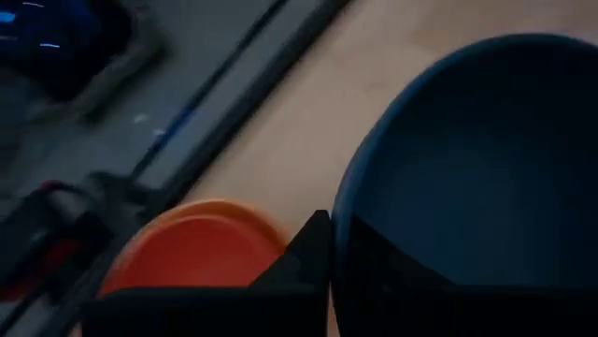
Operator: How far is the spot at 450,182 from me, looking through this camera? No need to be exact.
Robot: around 12cm
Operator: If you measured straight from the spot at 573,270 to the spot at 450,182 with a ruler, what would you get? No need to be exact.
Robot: around 7cm
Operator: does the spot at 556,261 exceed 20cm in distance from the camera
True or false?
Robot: false
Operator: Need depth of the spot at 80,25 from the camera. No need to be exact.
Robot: around 140cm
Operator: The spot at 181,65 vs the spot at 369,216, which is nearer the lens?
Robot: the spot at 369,216
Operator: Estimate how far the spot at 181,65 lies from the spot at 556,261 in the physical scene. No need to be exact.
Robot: around 176cm
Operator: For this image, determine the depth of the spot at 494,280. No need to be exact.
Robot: around 13cm
